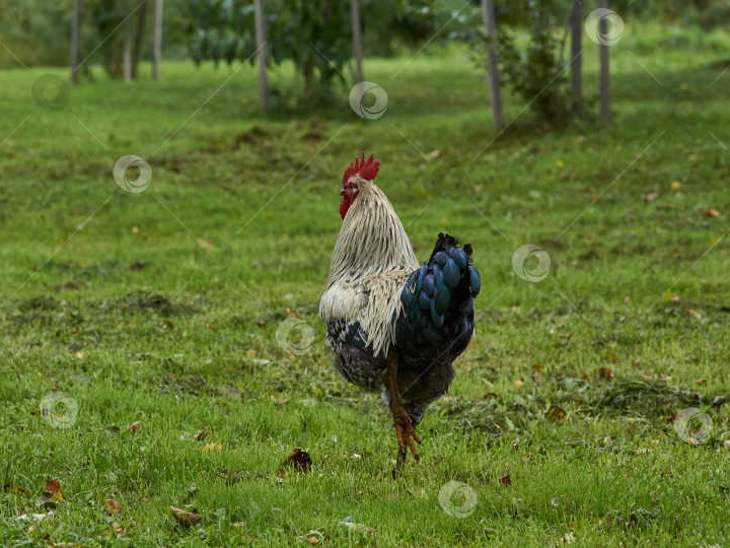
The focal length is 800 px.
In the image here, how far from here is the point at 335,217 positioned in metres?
13.5

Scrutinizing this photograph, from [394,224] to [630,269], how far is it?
6145 millimetres

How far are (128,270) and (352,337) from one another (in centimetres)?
652

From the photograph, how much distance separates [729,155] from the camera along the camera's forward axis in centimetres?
1511

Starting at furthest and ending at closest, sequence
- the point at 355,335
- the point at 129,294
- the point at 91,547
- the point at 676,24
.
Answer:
1. the point at 676,24
2. the point at 129,294
3. the point at 355,335
4. the point at 91,547

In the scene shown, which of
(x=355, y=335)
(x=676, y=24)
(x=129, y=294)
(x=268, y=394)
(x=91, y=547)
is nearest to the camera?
(x=91, y=547)

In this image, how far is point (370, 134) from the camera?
18332 millimetres

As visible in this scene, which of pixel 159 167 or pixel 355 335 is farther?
pixel 159 167

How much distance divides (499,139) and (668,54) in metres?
17.3

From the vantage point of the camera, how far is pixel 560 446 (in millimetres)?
6038

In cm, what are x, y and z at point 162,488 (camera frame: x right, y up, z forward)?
(-126, -134, 501)

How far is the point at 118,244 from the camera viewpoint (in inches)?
483

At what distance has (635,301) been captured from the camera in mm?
9691

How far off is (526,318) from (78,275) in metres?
5.81

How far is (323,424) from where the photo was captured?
6.29m

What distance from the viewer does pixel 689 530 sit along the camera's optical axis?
4575 mm

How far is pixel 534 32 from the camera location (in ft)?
54.9

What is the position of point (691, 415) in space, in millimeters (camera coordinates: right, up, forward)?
(2607, -1128, 6454)

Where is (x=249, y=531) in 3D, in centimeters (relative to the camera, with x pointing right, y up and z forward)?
(-65, -146, 455)

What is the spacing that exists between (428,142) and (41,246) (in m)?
8.81

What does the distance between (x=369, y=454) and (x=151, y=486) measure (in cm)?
160

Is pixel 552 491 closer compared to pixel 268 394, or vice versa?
pixel 552 491

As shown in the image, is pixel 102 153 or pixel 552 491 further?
pixel 102 153
